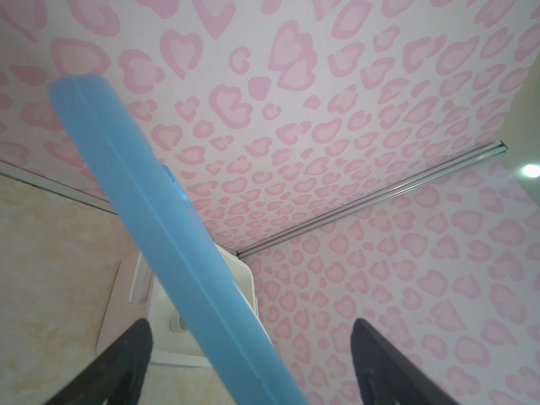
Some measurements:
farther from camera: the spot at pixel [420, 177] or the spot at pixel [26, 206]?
spot at pixel [420, 177]

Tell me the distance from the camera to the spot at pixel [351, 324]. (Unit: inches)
30.7

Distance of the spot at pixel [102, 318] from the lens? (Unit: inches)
16.0

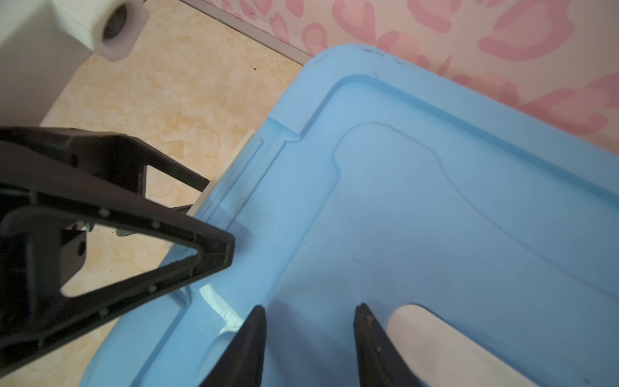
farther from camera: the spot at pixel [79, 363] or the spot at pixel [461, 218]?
spot at pixel [79, 363]

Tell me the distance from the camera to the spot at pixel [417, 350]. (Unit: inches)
3.6

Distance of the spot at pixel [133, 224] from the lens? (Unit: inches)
3.0

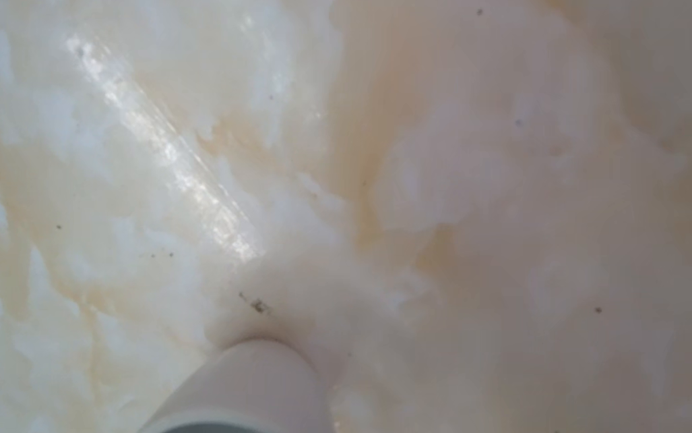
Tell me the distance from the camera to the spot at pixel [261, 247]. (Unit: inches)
4.4

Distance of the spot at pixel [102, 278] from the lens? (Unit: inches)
4.6

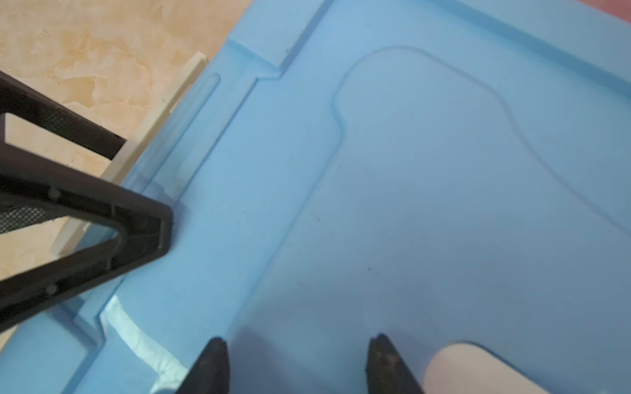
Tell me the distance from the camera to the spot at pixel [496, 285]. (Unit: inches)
4.2

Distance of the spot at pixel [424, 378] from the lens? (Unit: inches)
4.0

